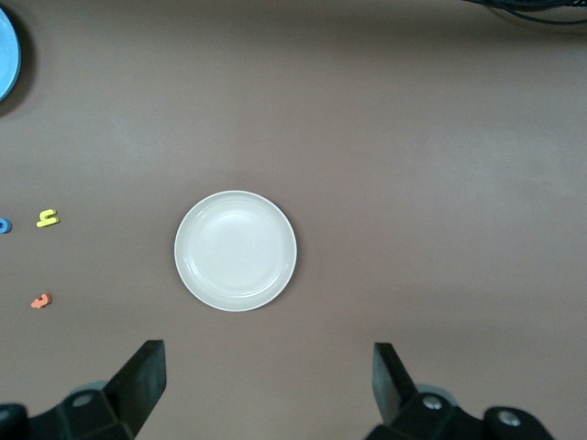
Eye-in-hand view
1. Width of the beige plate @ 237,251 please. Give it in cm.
20.2 centimetres wide.
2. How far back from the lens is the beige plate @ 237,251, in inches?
Around 23.6 inches.
